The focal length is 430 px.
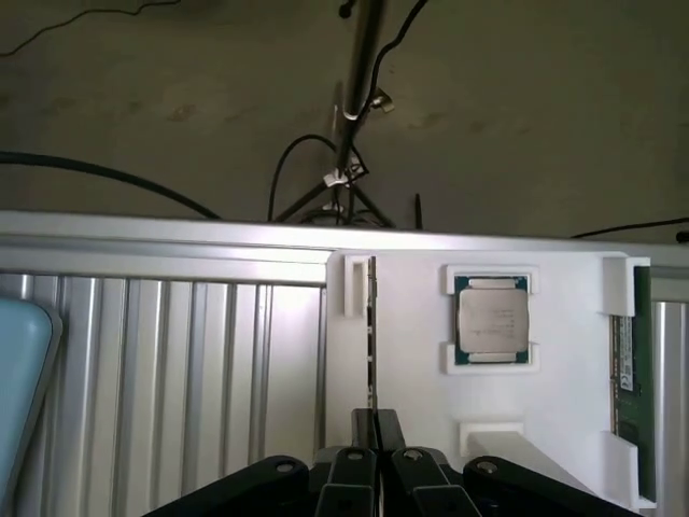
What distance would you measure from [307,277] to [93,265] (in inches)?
5.13

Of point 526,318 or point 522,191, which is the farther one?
point 522,191

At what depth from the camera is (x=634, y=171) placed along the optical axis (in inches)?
47.10

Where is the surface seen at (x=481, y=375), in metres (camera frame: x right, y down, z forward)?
(0.085, 0.069, 0.259)

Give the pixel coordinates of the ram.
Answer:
[371,334]

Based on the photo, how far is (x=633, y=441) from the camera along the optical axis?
24.5 centimetres

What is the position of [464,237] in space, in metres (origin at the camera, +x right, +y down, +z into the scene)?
(0.077, -0.017, 0.270)

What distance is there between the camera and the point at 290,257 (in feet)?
0.868

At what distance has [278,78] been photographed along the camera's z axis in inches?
45.12

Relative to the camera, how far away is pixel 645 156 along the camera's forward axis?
120.3 cm

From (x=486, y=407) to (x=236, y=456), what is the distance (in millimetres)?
155

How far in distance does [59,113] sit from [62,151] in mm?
102

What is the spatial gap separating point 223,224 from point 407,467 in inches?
7.82

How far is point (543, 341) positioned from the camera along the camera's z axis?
0.863ft

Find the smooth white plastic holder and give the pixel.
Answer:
[415,355]

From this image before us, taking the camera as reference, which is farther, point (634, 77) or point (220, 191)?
point (634, 77)

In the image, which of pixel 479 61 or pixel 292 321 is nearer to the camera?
pixel 292 321

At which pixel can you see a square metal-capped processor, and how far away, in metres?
(492, 320), 0.248 metres

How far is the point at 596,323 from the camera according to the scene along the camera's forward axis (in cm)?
26.6

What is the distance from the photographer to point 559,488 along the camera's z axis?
0.300 feet
